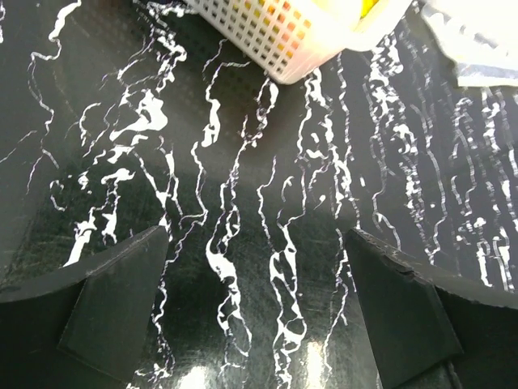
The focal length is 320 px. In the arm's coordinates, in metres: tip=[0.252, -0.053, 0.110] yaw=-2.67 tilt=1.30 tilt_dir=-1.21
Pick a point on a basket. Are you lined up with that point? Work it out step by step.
Basket: at (290, 36)
Going straight down, the gripper lands at: (203, 274)
Offset right in the image ≈ 0.042 m
Offset up in the image ≈ 0.195 m
Image right, in the arm's axes = (cos(yaw), sin(yaw)) = (cos(-2.67), sin(-2.67)) = (-0.891, -0.454)
Image up, in the arm's axes = (-sin(yaw), cos(yaw)) = (0.454, -0.891)
Move = offset right × image right + offset up × image up = 0.042 × (-0.891, -0.454) + 0.195 × (0.454, -0.891) = (0.051, -0.193) m
Goal = tip + move = (0.252, -0.053) + (0.051, -0.193) = (0.303, -0.246) m
Length of the move = √(0.051² + (-0.193)²) = 0.200 m
Lined up (within 0.02 m)? 0.200 ≥ 0.02, so no
